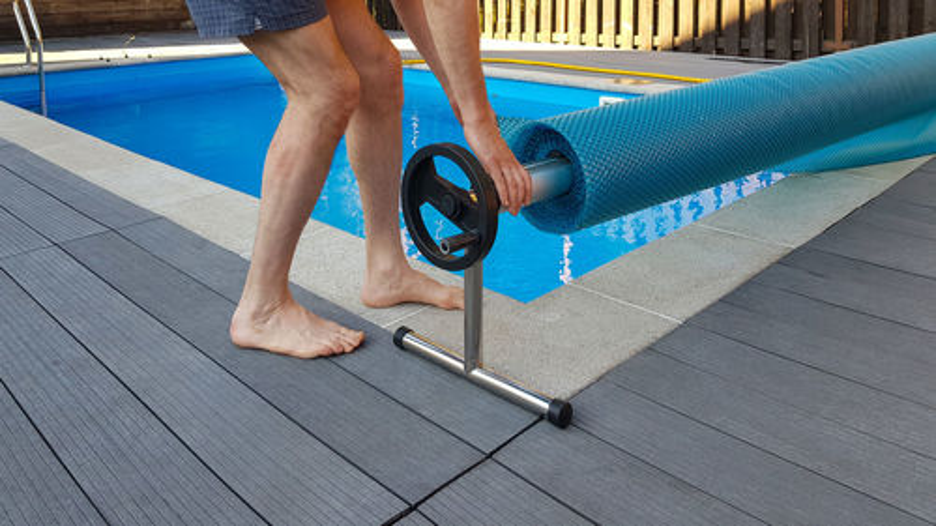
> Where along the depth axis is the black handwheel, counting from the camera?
1.98 metres
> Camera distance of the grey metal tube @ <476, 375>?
2.11 metres
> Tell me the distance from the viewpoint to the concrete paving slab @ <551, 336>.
2.30 metres
